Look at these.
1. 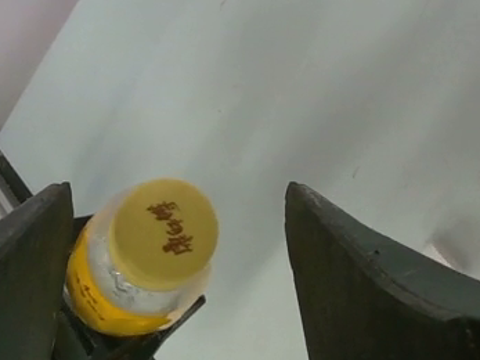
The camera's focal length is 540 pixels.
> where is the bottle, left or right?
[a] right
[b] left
b
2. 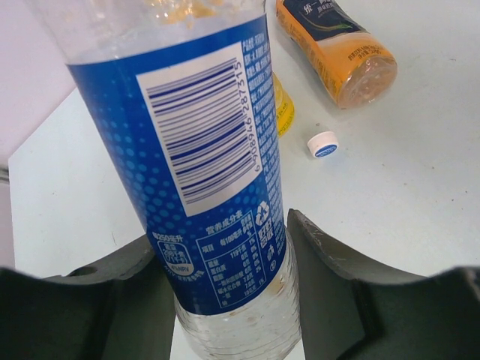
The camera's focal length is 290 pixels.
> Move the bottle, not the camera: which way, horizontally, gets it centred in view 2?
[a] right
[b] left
b
